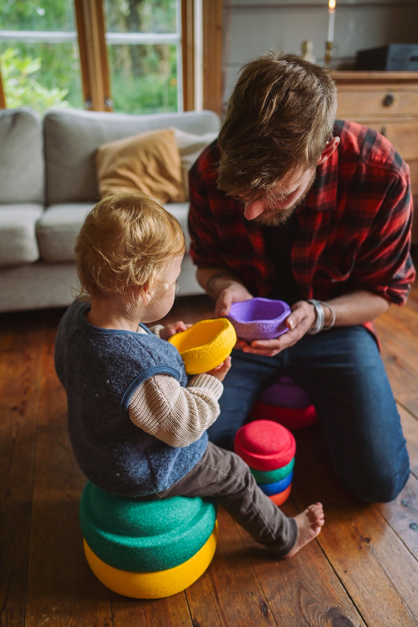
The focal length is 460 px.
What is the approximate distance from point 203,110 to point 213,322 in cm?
213

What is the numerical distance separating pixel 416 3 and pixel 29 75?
233cm

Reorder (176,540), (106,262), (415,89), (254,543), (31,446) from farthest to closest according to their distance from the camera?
(415,89) > (31,446) > (254,543) > (176,540) > (106,262)

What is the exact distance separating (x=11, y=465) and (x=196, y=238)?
821 millimetres

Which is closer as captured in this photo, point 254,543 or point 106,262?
point 106,262

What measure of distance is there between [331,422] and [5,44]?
271cm

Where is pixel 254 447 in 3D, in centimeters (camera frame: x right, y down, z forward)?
(11, 31, 107)

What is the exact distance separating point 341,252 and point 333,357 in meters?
0.27

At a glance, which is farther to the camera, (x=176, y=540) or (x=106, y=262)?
(x=176, y=540)

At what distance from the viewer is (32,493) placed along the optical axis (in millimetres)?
1183

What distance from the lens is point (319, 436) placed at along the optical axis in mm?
1357

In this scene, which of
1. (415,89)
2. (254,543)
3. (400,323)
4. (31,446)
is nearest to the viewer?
(254,543)

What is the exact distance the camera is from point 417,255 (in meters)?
2.80

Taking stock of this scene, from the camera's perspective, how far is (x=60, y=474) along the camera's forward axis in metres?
1.24

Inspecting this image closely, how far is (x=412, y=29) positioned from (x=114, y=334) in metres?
3.05

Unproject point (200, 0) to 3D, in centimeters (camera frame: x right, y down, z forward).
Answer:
(-5, -176, 258)

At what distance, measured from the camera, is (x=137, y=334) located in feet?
2.56

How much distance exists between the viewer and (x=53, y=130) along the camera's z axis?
232cm

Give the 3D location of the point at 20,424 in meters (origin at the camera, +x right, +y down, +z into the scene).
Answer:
(-0.59, 0.35, 1.44)

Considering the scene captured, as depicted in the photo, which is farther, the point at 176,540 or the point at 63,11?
the point at 63,11

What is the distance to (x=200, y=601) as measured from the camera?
913 mm

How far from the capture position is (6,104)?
2674 mm

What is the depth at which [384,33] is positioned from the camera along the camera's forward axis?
2785mm
